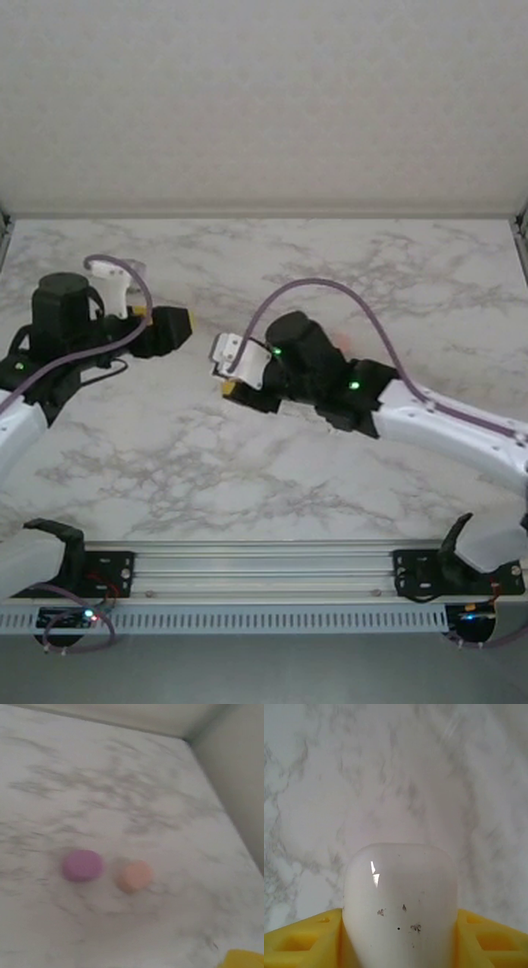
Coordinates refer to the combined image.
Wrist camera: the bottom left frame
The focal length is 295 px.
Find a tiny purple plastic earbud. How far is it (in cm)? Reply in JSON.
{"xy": [81, 865], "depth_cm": 39.4}
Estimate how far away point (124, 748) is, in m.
0.62
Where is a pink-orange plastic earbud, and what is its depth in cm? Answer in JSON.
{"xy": [135, 876], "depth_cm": 43.7}
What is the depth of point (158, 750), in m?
0.70
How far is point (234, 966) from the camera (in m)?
0.09
